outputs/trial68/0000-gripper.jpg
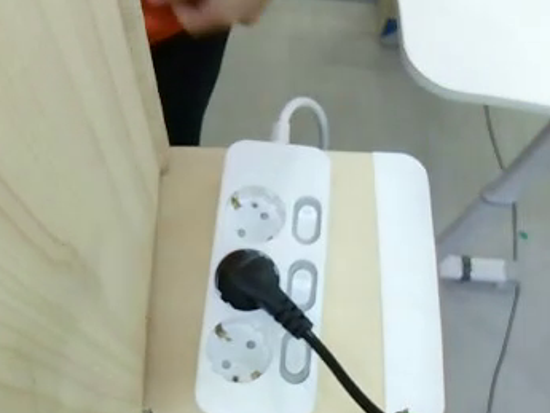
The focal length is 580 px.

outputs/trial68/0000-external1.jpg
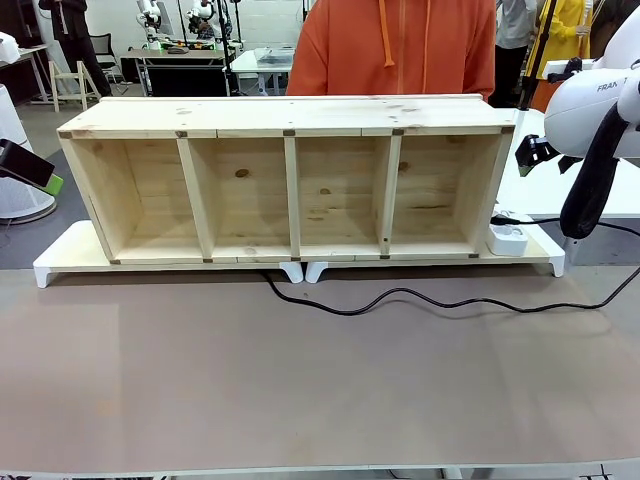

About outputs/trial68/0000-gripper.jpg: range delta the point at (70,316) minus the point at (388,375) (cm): -17
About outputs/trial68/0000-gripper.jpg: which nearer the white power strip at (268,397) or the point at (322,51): white power strip at (268,397)
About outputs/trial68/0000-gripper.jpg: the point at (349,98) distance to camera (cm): 164
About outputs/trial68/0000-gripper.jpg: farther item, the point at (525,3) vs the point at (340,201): point at (525,3)
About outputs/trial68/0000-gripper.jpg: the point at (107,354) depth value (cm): 25
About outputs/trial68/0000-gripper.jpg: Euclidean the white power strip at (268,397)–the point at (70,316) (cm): 15
